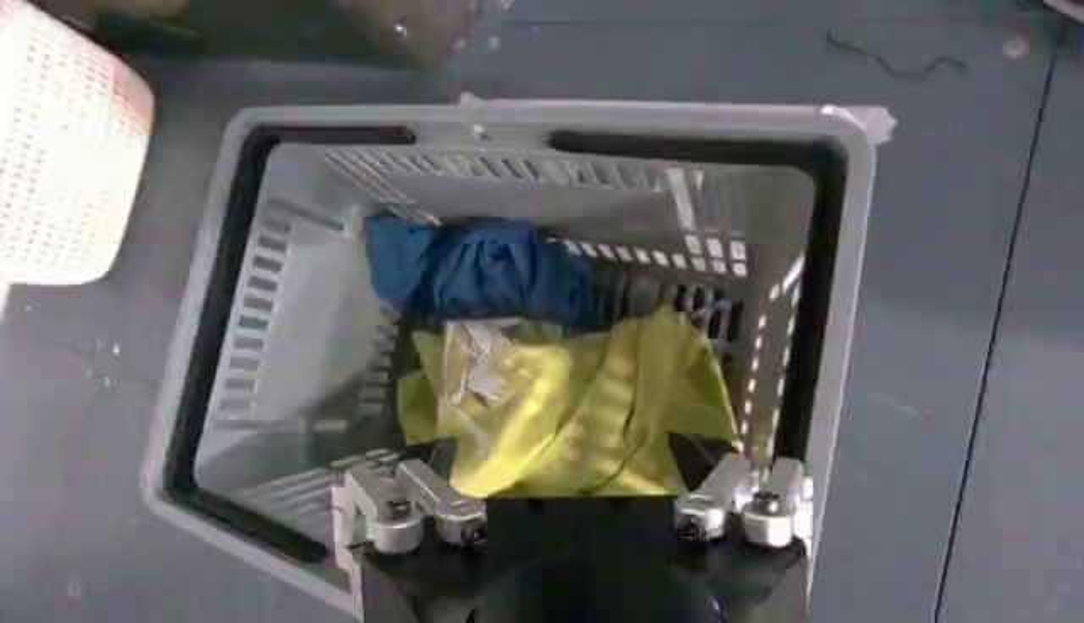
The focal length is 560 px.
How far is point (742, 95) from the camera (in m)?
0.516
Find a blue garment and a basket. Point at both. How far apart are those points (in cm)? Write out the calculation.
Blue garment: at (481, 271), depth ≈ 47.4 cm
Basket: at (510, 124), depth ≈ 32.6 cm
Offset in the image plane ≈ 8.1 cm
Depth offset = 47.4 − 32.6 = 14.8 cm
Straight-line distance = √(offset in the image plane² + depth offset²) = √(8.1² + 14.8²) = 16.9 cm
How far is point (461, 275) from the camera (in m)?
0.478
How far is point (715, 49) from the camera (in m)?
0.531
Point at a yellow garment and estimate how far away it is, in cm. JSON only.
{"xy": [576, 407], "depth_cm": 44.4}
